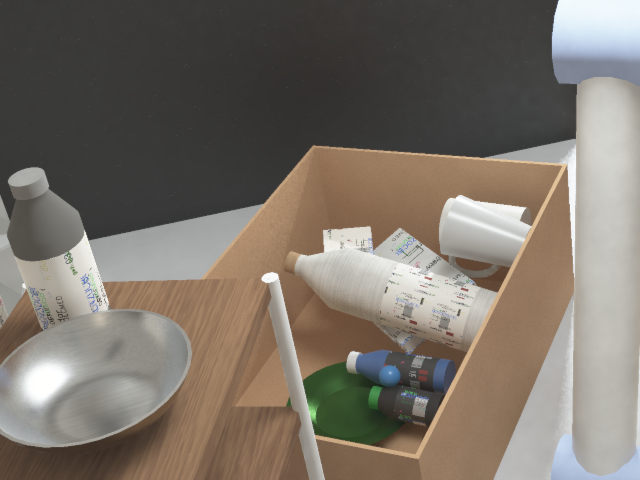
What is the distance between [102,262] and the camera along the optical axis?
2031mm

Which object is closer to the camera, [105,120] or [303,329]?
[303,329]

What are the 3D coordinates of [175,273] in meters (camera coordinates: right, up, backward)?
(-0.246, -0.057, -1.962)

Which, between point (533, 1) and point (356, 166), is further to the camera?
point (533, 1)

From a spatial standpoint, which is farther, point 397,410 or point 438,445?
point 397,410

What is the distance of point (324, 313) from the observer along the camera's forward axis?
178.8 centimetres

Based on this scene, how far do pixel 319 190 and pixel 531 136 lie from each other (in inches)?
19.46

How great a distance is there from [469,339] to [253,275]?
33.6cm

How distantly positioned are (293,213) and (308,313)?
0.17 m

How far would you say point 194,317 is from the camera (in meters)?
1.00

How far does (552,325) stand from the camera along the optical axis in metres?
1.64

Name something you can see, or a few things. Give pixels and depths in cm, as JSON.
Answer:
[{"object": "cup", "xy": [482, 233], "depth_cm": 152.6}, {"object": "bottle", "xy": [395, 295], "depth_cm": 152.4}]

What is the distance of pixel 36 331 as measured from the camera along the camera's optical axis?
3.370 feet

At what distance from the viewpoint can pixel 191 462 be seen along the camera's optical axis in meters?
0.85

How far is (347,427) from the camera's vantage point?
1.56 meters

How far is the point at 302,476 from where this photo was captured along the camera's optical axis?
1281mm

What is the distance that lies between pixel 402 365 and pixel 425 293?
0.11 m

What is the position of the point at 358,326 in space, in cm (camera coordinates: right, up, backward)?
(5.8, -13.1, -174.6)
